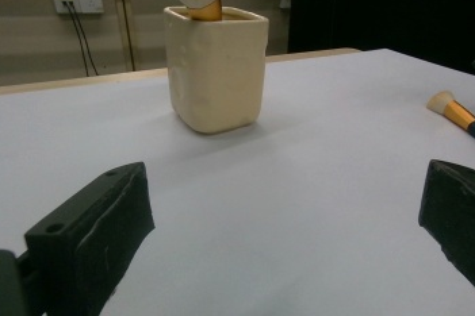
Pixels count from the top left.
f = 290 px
Q: Width of the cup greater than 6 centimeters?
(a) No
(b) Yes
A: (b) Yes
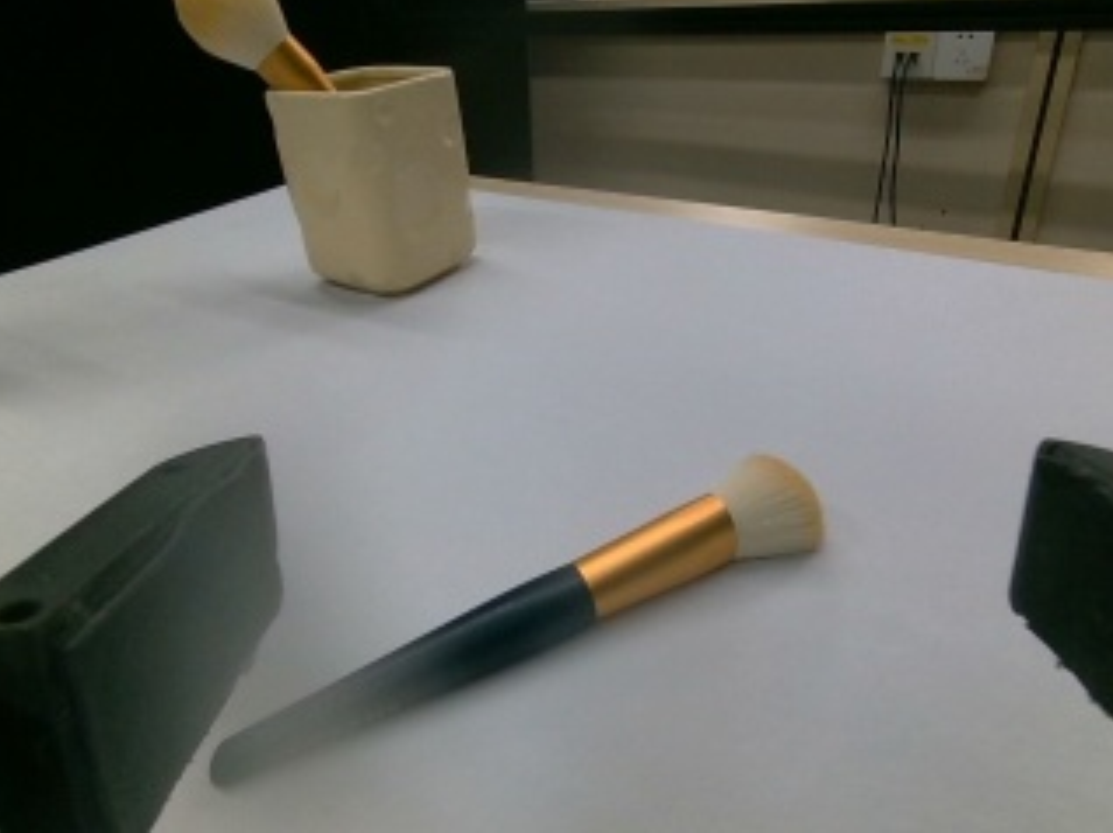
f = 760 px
Q: Width of the gold ferrule at (x=680, y=547) greater than 3 centimeters?
(a) No
(b) Yes
A: (a) No
